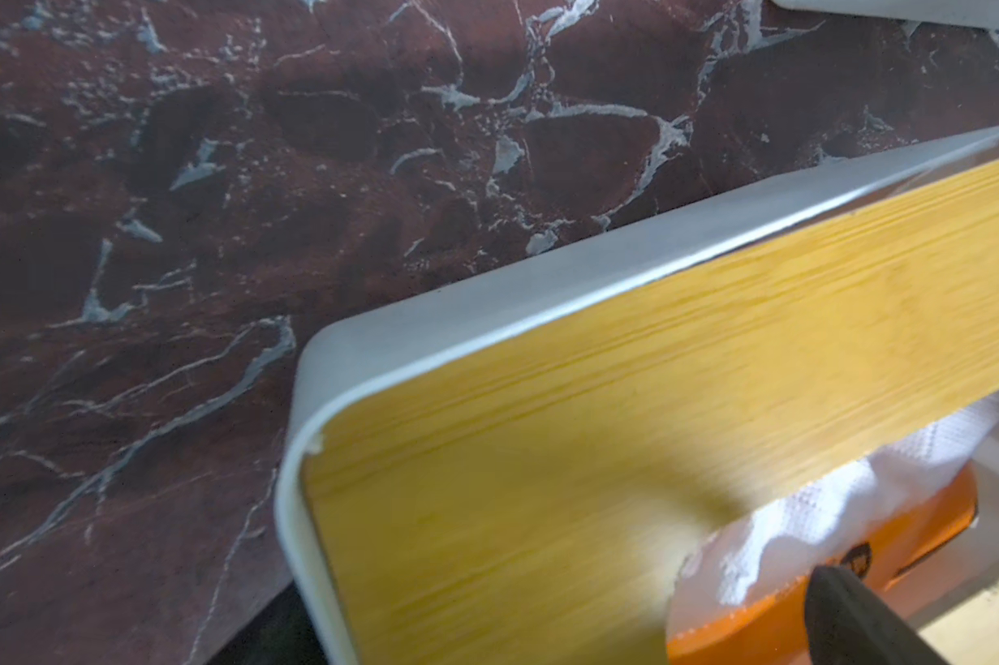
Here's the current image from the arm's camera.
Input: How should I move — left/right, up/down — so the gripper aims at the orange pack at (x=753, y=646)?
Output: 3.9 centimeters right; 2.9 centimeters down
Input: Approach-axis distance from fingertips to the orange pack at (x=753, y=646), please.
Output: ~0.8 centimeters
